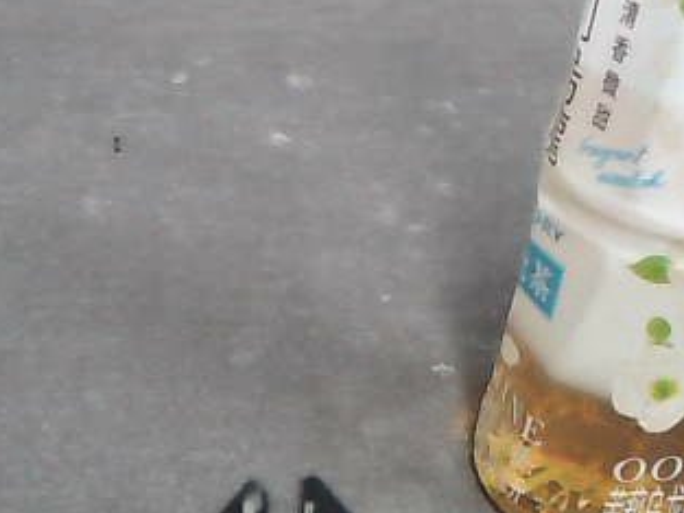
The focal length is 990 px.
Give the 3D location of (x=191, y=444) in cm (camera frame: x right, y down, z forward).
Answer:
(-4.5, 5.7, 29.5)

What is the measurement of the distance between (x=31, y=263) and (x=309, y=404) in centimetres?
12.5

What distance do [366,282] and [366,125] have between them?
14.2cm

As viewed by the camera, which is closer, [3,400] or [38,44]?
[3,400]

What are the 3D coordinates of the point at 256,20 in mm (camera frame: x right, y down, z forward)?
(-53, -146, 614)

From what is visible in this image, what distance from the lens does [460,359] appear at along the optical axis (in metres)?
0.34

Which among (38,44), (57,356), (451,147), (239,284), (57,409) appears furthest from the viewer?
(38,44)

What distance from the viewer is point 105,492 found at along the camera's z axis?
0.28 metres

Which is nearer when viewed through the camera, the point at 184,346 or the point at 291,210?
the point at 184,346

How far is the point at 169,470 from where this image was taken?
0.28 meters

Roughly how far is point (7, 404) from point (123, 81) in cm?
25.6

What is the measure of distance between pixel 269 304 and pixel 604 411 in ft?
0.51

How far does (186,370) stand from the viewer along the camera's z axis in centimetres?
32.4

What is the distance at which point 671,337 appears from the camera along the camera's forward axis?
0.701 feet

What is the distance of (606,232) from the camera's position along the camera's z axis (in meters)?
0.22

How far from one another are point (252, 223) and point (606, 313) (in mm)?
207

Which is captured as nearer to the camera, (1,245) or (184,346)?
(184,346)

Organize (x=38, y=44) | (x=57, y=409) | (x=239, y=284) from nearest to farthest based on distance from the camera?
(x=57, y=409)
(x=239, y=284)
(x=38, y=44)

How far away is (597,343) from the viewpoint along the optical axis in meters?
0.23

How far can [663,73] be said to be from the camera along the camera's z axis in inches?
7.75

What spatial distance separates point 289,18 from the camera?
0.62m

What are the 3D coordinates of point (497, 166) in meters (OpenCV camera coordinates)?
(0.073, -0.042, 0.473)

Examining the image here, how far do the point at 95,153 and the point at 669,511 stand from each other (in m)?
0.29
